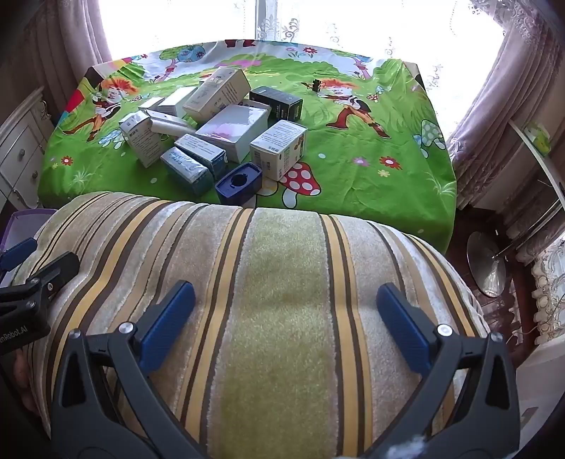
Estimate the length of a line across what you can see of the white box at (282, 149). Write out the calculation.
Real span ≈ 5.4 cm
Endpoints: (263, 132), (296, 162)
Span in the image = √((296 - 263)² + (162 - 132)²) = 45 px
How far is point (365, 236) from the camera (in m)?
0.145
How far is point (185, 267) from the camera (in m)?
0.119
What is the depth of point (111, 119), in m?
0.352
